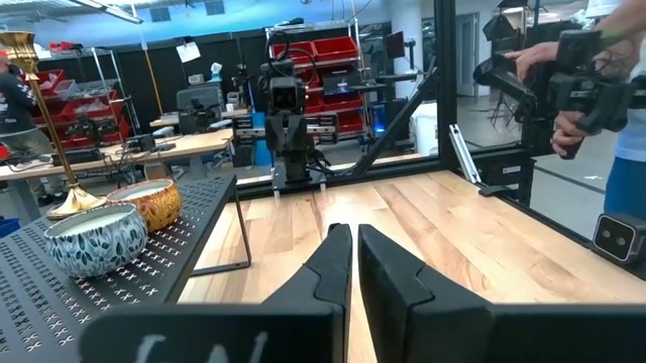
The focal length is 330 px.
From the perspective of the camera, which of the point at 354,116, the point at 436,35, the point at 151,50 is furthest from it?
the point at 354,116

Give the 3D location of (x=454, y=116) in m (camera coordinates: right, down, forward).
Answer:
(0.293, -0.156, 0.742)

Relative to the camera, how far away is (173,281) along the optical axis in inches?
8.28

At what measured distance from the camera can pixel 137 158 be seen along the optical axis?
198.2 cm

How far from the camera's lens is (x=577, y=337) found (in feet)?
0.113

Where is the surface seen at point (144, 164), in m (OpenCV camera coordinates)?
(-1.209, -0.133, 2.172)

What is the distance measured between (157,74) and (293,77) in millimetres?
4257

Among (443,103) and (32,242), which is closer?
(32,242)

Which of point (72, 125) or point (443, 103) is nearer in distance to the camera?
point (443, 103)

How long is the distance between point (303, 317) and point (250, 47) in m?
4.753

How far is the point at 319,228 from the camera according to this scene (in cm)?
56.9

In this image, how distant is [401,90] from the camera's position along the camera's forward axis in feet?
11.775

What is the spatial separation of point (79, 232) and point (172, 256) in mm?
61

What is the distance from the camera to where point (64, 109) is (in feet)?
11.546

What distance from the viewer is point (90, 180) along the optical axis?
10.685 feet

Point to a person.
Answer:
(628, 133)

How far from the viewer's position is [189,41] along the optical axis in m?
4.085

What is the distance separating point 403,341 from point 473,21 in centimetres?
456.4
